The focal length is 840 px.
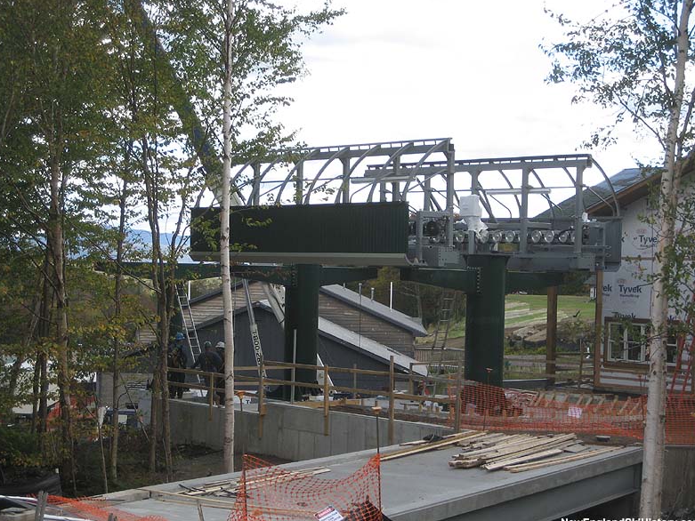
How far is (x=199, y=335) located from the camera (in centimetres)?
3987

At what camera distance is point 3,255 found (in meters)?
16.8

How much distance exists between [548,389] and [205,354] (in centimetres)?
989

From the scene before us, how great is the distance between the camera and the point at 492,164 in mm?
21878

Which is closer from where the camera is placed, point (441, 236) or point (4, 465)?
point (4, 465)

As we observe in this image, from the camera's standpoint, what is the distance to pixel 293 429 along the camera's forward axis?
19461mm

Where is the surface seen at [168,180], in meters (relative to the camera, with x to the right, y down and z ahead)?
(-3.33, -1.48, 15.65)

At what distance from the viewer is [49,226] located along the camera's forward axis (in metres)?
15.3

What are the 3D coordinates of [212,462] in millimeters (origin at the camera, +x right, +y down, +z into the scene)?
(-3122, 4672, 19351)

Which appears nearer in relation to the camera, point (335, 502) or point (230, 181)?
point (335, 502)

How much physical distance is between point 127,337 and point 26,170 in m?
3.56

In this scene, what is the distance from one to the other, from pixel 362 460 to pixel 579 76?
23.0 ft

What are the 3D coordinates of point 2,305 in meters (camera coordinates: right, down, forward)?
(-6.97, 0.91, 16.94)

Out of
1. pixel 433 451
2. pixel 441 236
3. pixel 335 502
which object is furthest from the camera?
pixel 441 236

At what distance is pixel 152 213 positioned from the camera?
16082 mm

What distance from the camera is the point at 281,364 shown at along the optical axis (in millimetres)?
19839

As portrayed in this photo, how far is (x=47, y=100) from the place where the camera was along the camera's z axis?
591 inches

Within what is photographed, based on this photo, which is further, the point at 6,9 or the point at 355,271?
the point at 355,271

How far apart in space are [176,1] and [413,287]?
49.0 m

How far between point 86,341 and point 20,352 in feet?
3.91

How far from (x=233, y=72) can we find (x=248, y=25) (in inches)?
36.7

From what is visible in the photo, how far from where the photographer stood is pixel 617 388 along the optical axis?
76.8ft

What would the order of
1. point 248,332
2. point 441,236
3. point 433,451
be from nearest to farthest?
point 433,451 < point 441,236 < point 248,332
